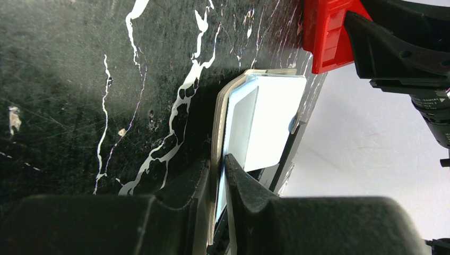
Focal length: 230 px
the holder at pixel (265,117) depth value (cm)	19.8
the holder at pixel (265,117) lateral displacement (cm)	4.1 to the right
